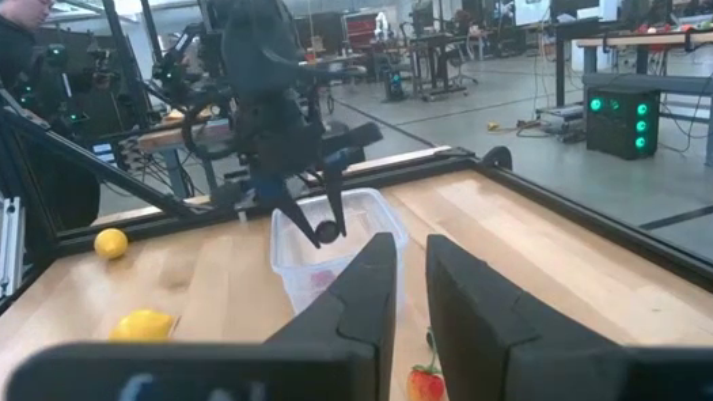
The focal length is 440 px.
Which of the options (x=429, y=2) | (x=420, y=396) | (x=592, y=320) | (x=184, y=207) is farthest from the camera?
(x=429, y=2)

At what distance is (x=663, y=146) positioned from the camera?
10.961 ft

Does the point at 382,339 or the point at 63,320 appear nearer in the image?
the point at 382,339

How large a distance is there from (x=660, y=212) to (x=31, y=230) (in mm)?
2715

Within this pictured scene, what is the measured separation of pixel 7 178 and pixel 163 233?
222mm

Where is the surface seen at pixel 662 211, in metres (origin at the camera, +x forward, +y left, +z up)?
(2.354, -1.673, -0.060)

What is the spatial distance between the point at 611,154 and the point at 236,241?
343.9cm

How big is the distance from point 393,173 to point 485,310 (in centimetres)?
72.2

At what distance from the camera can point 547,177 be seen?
3111 mm

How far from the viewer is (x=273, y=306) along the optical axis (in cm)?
48.6

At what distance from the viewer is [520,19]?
4768 millimetres

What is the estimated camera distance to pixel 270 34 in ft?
1.237

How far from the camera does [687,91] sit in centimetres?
292.1

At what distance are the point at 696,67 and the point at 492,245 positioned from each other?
360.7 centimetres

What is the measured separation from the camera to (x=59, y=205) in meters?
0.736

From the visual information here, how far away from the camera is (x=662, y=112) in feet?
10.566

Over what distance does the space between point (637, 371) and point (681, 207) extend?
2.927 metres

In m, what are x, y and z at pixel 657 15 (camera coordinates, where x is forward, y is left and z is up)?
(3.024, -2.154, 1.318)

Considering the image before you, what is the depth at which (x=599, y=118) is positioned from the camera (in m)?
3.338

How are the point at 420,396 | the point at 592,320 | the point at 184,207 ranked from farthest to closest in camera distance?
the point at 184,207, the point at 592,320, the point at 420,396

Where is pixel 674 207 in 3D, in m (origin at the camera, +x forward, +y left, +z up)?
(2.380, -1.763, -0.038)

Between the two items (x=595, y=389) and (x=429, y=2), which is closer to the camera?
(x=595, y=389)
